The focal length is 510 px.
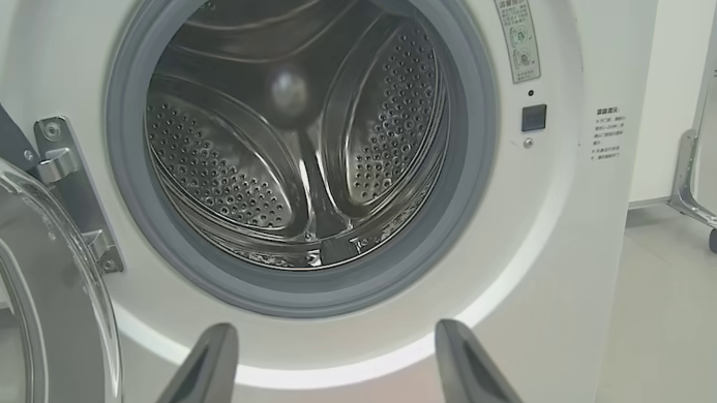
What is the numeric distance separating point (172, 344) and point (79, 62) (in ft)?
0.874

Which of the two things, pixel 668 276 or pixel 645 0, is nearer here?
pixel 645 0

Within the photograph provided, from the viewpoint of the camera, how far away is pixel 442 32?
0.433 metres

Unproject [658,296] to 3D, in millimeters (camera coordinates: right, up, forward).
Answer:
(657, -208, 1116)

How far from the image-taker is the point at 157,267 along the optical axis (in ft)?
1.540

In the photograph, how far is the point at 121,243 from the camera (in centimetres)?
45.4

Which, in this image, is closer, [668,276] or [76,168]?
[76,168]

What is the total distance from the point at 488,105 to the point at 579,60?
0.258ft

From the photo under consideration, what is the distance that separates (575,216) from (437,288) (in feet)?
0.490

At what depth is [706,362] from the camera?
93.4cm

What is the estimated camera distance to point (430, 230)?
1.640 feet

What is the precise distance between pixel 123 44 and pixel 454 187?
0.996ft

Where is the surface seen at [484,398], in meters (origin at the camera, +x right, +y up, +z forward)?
(0.020, -0.031, 0.077)

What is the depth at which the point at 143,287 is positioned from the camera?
47.0cm

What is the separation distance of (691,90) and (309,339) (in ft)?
3.487

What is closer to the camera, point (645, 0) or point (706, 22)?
point (645, 0)

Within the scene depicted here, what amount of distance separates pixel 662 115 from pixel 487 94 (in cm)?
91.1

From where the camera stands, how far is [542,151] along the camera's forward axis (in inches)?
18.97

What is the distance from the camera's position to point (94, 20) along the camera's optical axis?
1.267 feet

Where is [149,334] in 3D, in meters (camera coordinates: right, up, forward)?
(-0.206, -0.130, 0.475)

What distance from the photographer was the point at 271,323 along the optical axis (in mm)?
513
